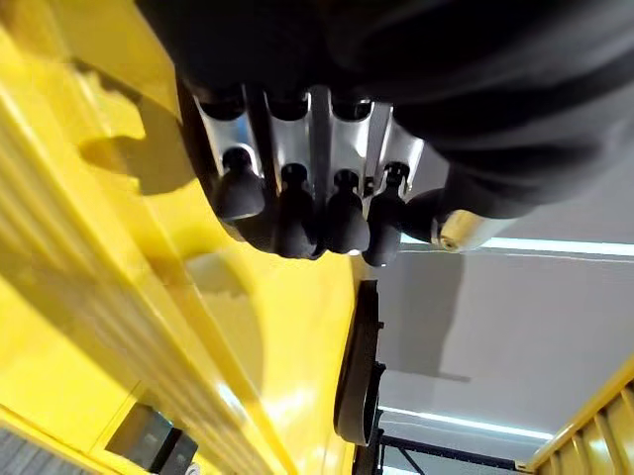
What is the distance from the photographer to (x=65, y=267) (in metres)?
0.107

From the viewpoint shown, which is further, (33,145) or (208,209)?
(208,209)

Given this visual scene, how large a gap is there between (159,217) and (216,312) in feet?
0.200

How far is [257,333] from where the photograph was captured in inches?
7.92

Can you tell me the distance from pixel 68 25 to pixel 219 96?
0.043 m

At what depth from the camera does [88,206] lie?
0.309 feet

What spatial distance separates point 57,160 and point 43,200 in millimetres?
13

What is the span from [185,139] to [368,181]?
0.243ft

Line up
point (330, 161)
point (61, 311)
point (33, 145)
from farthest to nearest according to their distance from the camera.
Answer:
point (61, 311), point (330, 161), point (33, 145)

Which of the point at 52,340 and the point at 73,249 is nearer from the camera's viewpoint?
the point at 73,249

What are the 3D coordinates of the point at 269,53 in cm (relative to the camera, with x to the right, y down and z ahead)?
(-1.2, -4.6, 7.1)

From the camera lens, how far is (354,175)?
0.116 meters

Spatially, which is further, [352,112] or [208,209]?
[208,209]

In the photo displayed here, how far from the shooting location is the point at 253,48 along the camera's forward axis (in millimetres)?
70

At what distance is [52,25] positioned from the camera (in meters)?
0.079

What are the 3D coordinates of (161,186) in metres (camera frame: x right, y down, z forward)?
(-0.060, -0.026, 0.115)

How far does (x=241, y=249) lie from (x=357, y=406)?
14.79 inches

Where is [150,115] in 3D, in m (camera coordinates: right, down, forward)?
(-0.061, -0.049, 0.110)

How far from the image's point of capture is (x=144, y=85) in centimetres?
10.5

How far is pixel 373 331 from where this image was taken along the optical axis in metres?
0.549

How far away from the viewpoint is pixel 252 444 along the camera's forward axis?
211 mm

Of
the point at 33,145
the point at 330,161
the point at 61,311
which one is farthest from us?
the point at 61,311

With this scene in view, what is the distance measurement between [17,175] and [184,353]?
0.299 ft
